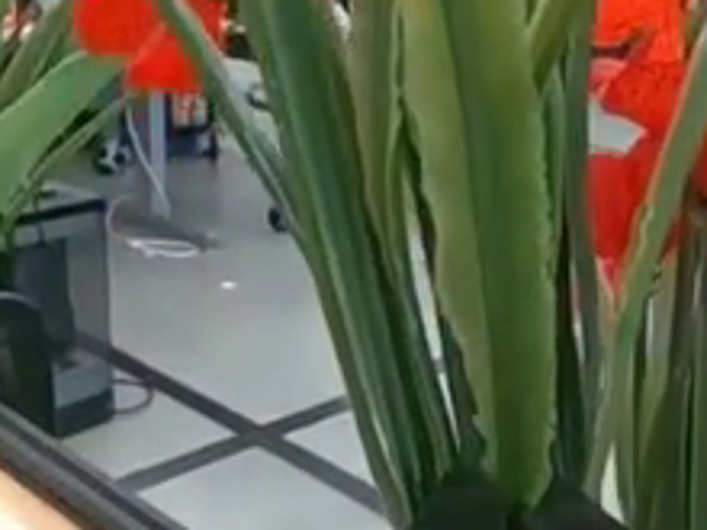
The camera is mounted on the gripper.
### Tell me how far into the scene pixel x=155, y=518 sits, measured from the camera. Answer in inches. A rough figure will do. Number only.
18

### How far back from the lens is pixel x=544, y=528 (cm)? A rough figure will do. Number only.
9

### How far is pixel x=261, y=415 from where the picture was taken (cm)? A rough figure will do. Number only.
252

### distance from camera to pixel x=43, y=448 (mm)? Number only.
533

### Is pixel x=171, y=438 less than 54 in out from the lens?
no

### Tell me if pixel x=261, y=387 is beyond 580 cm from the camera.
no

